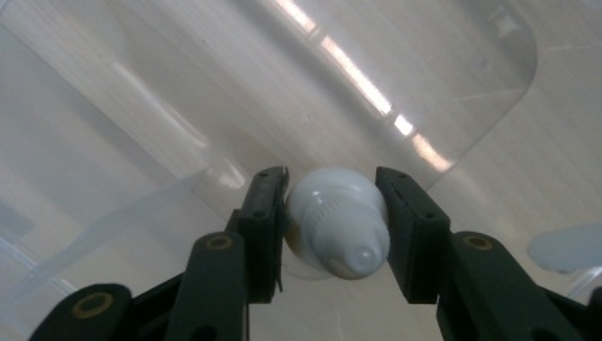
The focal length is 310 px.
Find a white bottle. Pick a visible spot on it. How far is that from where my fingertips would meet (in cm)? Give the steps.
Where the fingertips would meet: at (324, 188), depth ≈ 11.2 cm
White bottle: at (337, 220), depth ≈ 7.6 cm
Forward = object depth − fingertip depth = 7.6 − 11.2 = -3.6 cm
Right of the fingertips ≈ 0.0 cm
Down from the fingertips ≈ 0.6 cm
Distance = √(forward² + right² + down²) = √((-3.6)² + 0.0² + 0.6²) = 3.6 cm
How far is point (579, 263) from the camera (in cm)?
17.6
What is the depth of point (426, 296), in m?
0.077
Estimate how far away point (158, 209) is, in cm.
16.9
